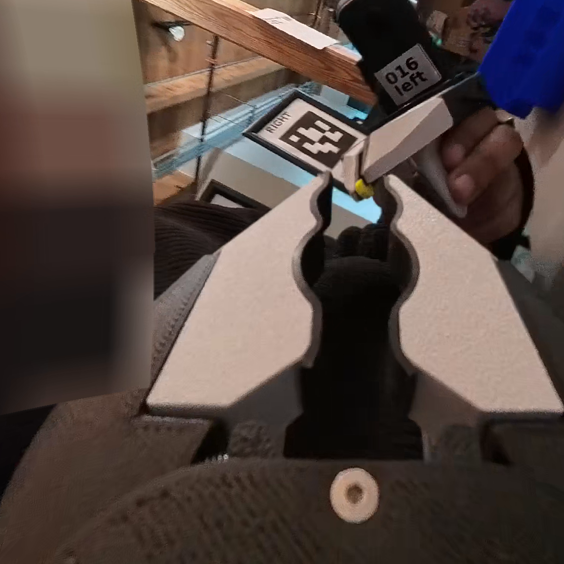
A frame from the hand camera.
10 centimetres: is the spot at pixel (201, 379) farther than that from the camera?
no
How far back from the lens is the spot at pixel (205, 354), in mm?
It's roughly 79 millimetres from the lens.
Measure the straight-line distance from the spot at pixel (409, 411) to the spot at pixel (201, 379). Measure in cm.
It comes to 3.9 centimetres.
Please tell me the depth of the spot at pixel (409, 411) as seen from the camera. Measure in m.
0.080 metres or so.
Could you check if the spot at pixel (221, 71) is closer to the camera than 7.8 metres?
yes
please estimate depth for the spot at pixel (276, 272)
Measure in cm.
Approximately 9.2 centimetres.
